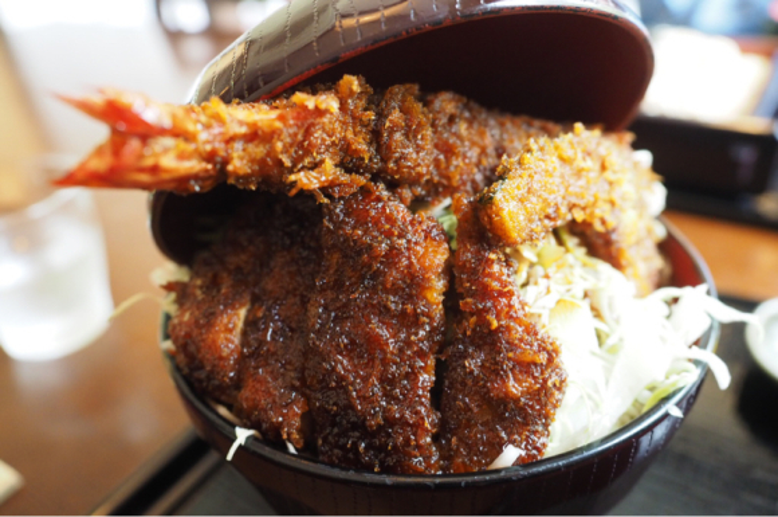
camera depth of the dark lacquer bowl at [475, 489] (cm) = 17
